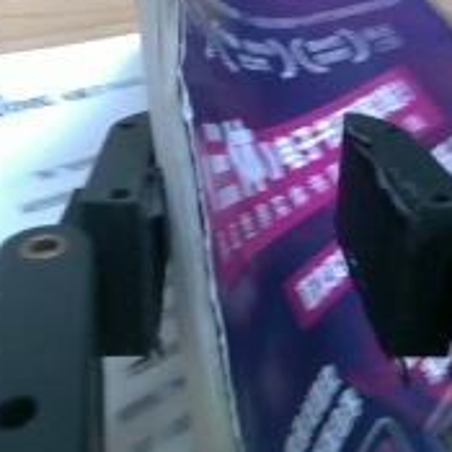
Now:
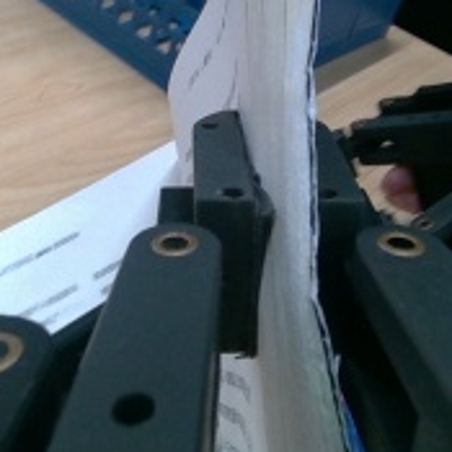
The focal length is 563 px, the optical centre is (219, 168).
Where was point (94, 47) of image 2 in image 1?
out of view
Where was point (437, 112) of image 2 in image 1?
moved
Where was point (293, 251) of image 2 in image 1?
moved
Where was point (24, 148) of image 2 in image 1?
out of view
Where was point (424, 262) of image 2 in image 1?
on the gripper
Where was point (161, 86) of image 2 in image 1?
out of view
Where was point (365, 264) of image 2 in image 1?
on the gripper
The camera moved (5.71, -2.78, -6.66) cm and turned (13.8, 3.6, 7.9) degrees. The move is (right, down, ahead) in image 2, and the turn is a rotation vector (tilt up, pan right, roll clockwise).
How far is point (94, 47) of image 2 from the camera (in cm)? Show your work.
Match in image 1: out of view, so can't triangulate
Estimated depth: about 38.1 cm
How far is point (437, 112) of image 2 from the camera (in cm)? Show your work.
Match in image 1: it moved, so can't triangulate
Estimated depth: about 24.0 cm
